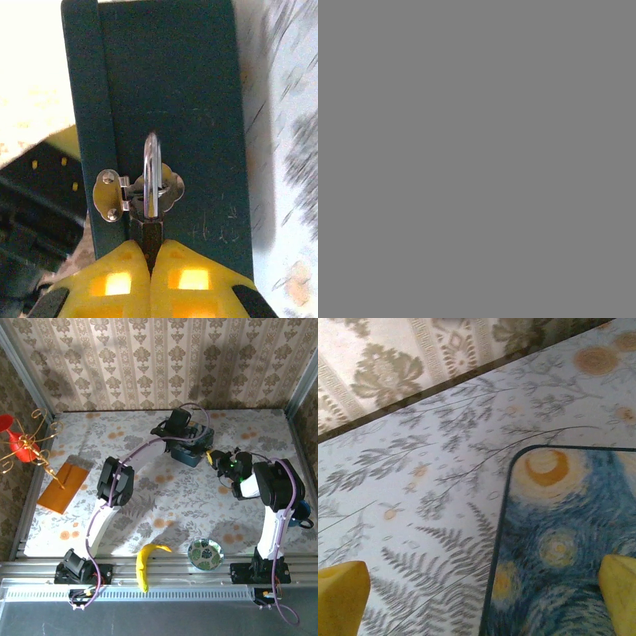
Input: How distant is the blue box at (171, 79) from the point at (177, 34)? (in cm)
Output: Roughly 1.9 cm.
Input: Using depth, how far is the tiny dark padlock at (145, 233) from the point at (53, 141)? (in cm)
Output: They're about 9.9 cm apart.
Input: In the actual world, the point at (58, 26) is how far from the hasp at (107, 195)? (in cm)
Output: They're about 32.0 cm apart.
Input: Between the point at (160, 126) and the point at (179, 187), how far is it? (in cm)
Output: Looks like 2.8 cm.
